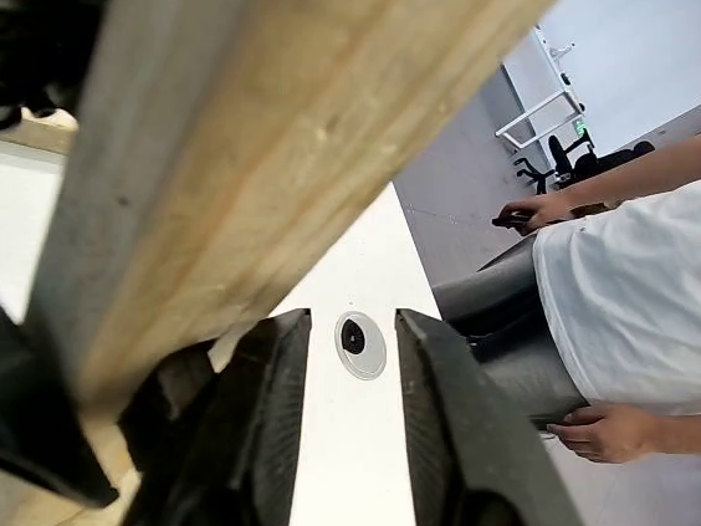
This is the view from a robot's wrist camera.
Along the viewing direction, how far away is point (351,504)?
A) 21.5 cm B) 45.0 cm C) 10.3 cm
A)

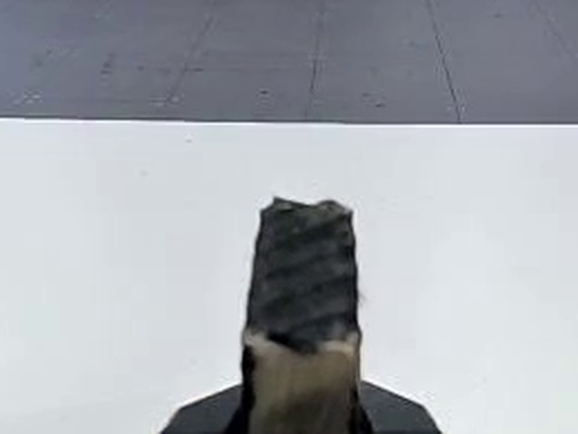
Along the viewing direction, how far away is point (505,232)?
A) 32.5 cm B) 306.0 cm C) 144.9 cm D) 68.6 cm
A)

